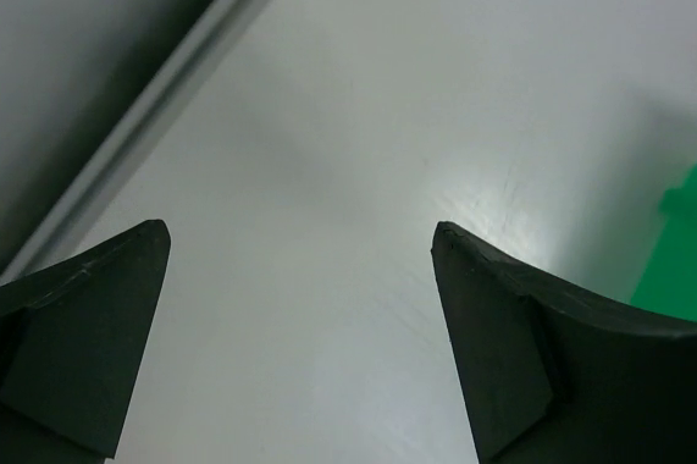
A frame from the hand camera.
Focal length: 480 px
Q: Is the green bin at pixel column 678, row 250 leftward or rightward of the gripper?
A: Right
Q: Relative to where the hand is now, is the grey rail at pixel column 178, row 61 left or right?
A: Left
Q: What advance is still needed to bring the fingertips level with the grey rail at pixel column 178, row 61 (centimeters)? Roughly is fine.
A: ~16 cm
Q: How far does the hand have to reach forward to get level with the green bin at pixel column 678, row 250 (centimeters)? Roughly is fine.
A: ~5 cm
